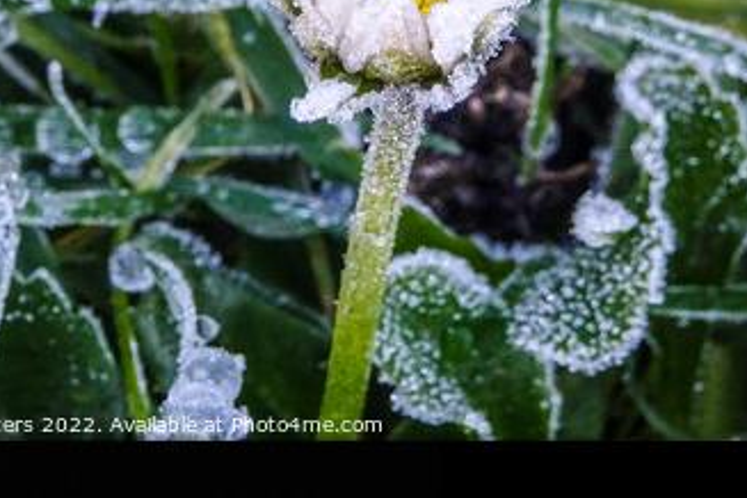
distance from camera to the green flower stem at (368, 259) in inches?
Answer: roughly 5.7 inches
